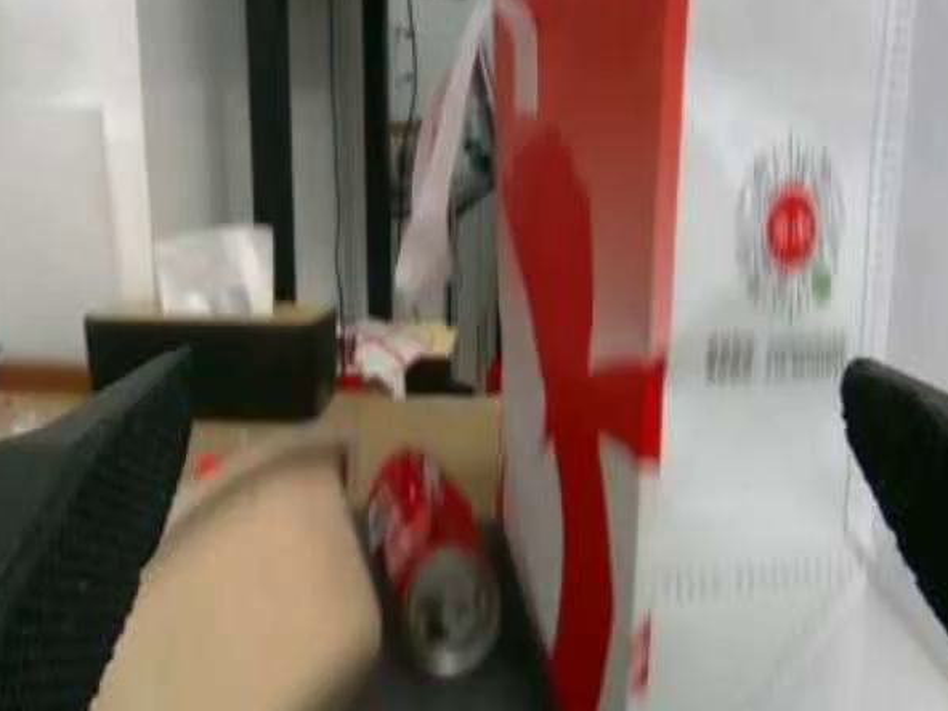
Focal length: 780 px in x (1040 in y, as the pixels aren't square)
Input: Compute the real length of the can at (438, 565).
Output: 0.131 m.
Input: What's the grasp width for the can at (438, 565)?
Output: 0.055 m.
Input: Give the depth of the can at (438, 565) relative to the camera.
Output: 0.407 m.
